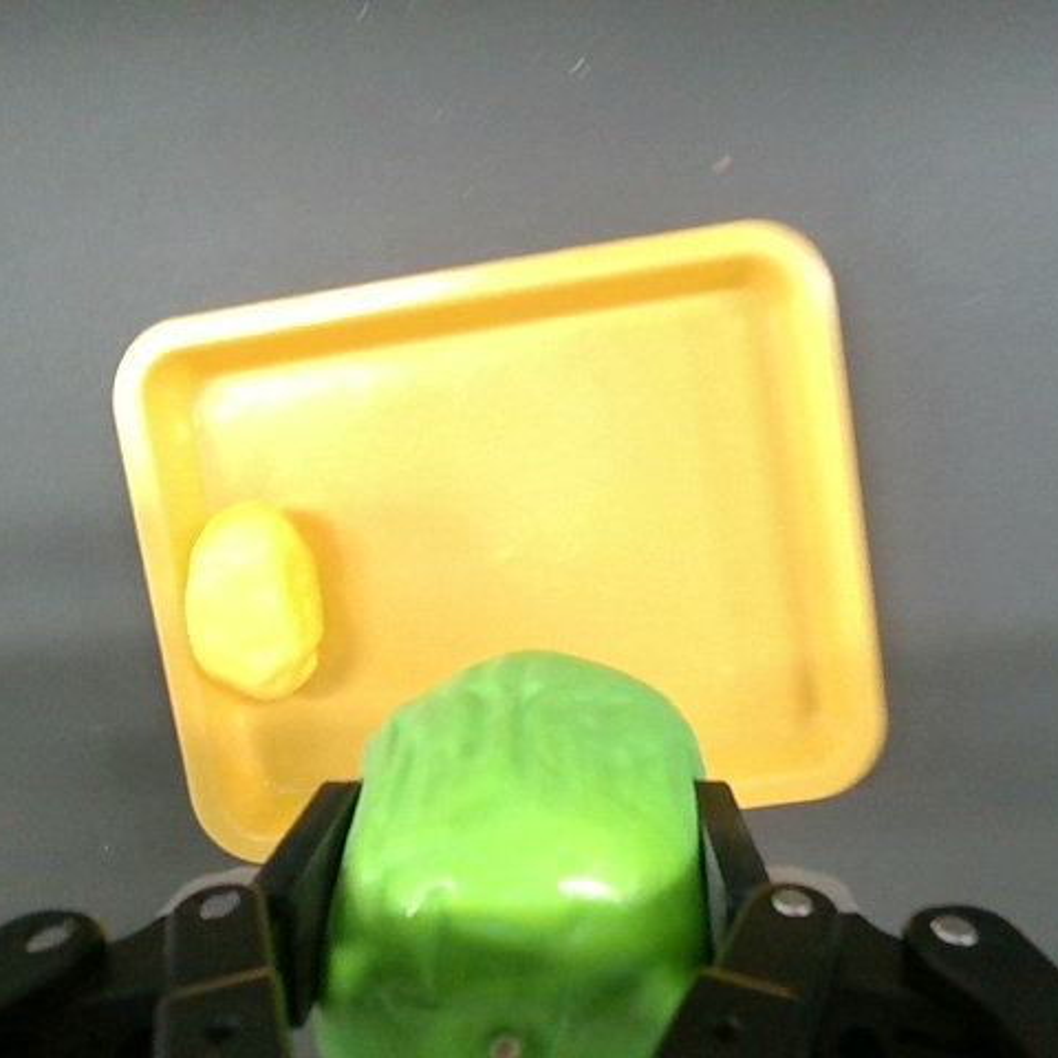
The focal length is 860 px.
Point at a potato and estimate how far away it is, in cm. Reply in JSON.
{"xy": [254, 598], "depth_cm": 37.5}
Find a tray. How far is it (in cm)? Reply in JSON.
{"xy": [558, 486], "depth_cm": 41.5}
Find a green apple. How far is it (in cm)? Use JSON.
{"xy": [525, 849], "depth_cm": 13.1}
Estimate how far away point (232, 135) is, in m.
0.409
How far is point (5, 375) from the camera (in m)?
0.424
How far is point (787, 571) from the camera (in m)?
0.410
